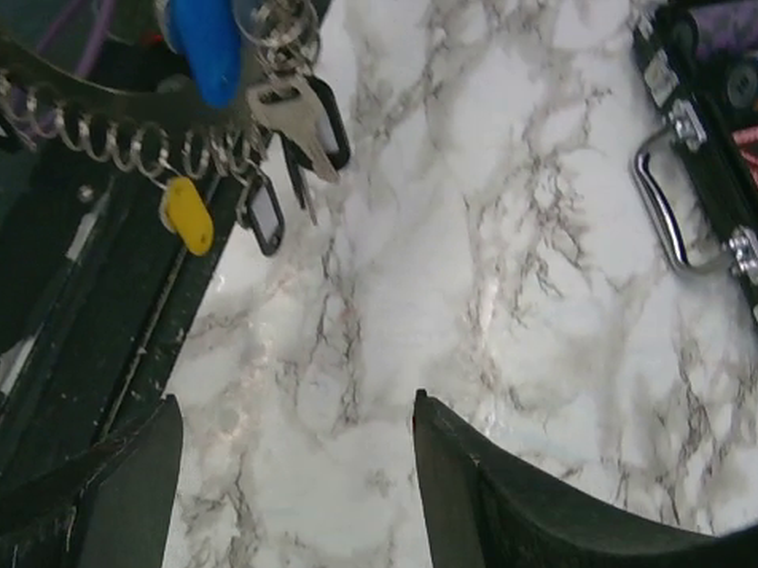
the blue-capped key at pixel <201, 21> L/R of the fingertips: left
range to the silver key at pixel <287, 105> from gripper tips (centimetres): 11.2
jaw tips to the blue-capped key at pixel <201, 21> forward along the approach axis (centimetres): 10.0
